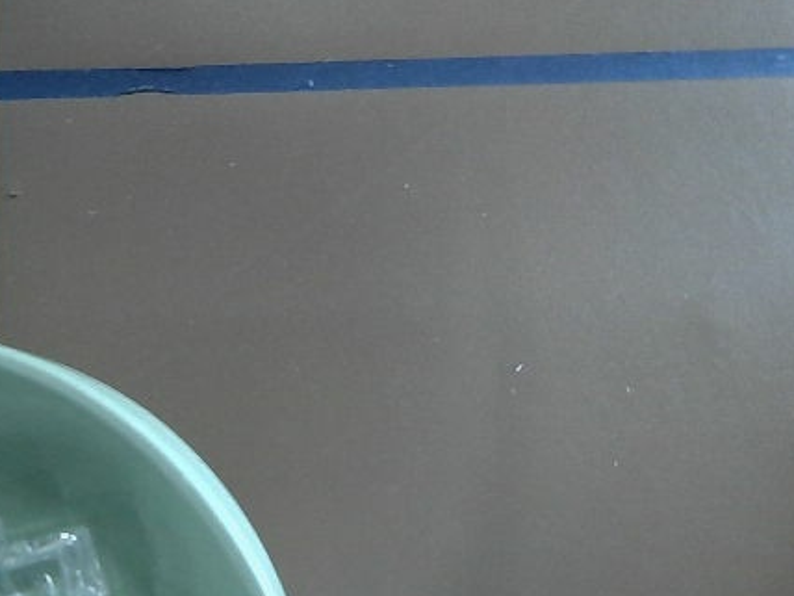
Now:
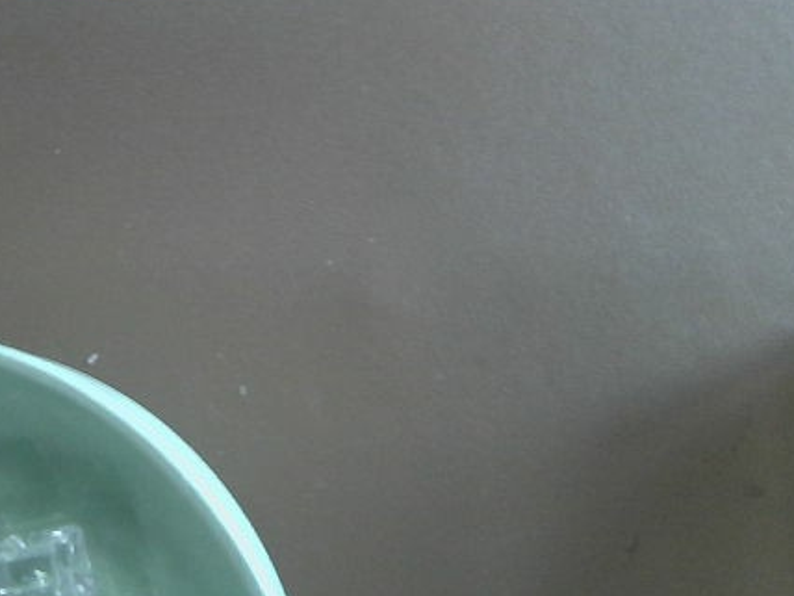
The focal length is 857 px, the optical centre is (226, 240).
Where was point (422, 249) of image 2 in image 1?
[750, 286]
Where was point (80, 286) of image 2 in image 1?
[507, 316]
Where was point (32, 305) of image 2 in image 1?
[472, 330]
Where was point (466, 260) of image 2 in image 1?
[781, 294]
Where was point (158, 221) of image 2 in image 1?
[561, 267]
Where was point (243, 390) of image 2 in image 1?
[628, 390]
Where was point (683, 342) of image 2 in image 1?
out of view
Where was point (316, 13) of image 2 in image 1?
[667, 114]
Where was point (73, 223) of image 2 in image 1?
[499, 269]
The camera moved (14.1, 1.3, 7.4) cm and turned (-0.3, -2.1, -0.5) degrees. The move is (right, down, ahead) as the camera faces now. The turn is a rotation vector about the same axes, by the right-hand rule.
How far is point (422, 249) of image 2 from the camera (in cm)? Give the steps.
In image 1: (750, 286)
Lens distortion: small
Corrected for the turn = (750, 286) rotated by (0.3, 2.1, 0.5) degrees = (794, 287)
Shift in x = 794 − 422 = 372 px
Pixels from centre = 794 − 226 = 568 px
Depth = (focal length × move right − pixels from centre × move ahead) ÷ shift = (857 × 14.1 − 568 × 7.4) ÷ 372 = (12083.7 − 4203.2) ÷ 372 = 7880.5 ÷ 372 = 21.2 cm
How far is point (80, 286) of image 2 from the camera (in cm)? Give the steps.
In image 1: (507, 316)
Lens distortion: small
Corrected for the turn = (507, 316) rotated by (0.3, 2.1, 0.5) degrees = (541, 315)
Shift in x = 541 − 80 = 461 px
Pixels from centre = 541 − 226 = 315 px
Depth = (focal length × move right − pixels from centre × move ahead) ÷ shift = (857 × 14.1 − 315 × 7.4) ÷ 461 = (12083.7 − 2331) ÷ 461 = 9752.7 ÷ 461 = 21.2 cm
